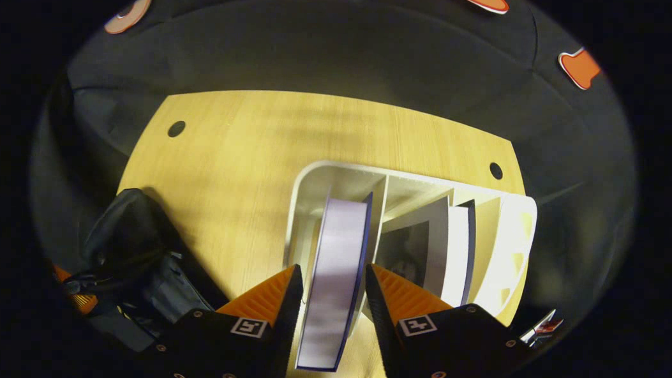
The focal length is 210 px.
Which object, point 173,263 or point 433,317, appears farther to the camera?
point 173,263

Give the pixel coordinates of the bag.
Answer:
(129,232)

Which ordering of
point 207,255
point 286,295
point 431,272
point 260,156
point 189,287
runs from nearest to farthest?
point 286,295
point 431,272
point 189,287
point 207,255
point 260,156

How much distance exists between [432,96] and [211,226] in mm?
531

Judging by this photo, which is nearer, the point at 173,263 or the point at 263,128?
the point at 173,263

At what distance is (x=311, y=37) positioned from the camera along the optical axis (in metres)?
0.25

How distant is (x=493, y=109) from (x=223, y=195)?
24.26 inches

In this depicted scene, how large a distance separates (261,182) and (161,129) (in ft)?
1.21

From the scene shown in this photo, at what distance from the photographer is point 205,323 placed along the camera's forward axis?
0.185 ft

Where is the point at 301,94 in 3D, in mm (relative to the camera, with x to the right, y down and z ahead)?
(-79, -253, 435)

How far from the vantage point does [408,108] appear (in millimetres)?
443

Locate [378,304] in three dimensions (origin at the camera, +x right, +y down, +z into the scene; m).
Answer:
(0.025, 0.074, 0.098)

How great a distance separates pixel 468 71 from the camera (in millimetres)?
247

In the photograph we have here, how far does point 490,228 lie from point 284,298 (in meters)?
0.26

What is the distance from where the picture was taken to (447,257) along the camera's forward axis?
4.98 inches

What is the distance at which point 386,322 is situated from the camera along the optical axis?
79 millimetres

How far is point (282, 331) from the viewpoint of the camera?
0.243 ft

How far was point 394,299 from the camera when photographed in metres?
0.10
